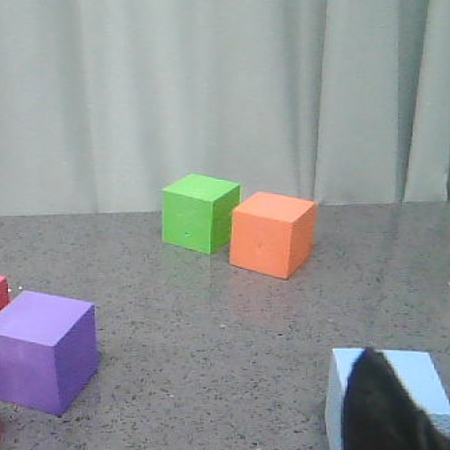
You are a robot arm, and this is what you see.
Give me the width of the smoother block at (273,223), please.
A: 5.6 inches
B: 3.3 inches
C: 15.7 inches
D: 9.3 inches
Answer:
B
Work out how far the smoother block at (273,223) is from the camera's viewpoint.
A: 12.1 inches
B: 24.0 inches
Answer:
B
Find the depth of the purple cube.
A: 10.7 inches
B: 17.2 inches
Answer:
B
